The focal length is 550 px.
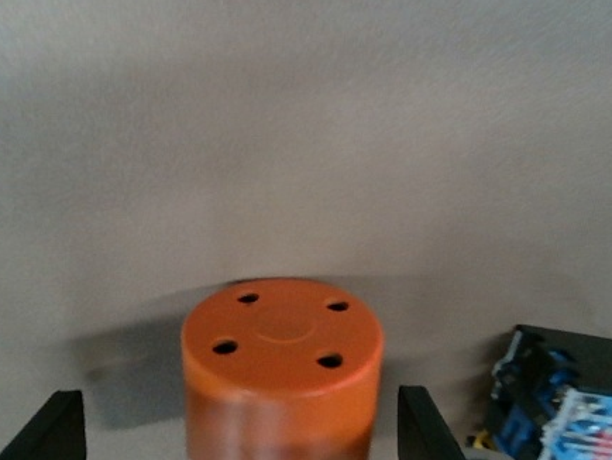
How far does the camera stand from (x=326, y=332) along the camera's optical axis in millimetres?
126

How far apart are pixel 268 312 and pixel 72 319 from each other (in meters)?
0.054

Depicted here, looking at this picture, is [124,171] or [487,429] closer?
[124,171]

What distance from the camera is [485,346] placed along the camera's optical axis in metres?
0.163

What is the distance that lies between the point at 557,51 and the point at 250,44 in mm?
73

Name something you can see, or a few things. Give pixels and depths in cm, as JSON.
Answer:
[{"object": "orange cylinder", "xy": [282, 381], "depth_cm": 11.3}]

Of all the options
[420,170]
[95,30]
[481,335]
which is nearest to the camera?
[95,30]

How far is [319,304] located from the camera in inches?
5.29

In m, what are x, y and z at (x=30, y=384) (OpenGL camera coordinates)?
(-0.076, -0.043, -0.149)

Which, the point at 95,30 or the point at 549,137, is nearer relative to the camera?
the point at 95,30

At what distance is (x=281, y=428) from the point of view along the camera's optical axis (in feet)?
0.368

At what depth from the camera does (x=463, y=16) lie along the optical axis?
0.123m

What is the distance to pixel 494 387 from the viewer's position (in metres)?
0.170

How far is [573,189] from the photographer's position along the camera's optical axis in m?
0.145

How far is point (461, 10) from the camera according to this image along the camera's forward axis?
0.122m

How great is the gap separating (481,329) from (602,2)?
9.0 centimetres

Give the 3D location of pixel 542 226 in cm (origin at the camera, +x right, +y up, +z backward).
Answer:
(6.3, 0.1, -14.9)

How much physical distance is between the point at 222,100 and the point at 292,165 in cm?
2.3
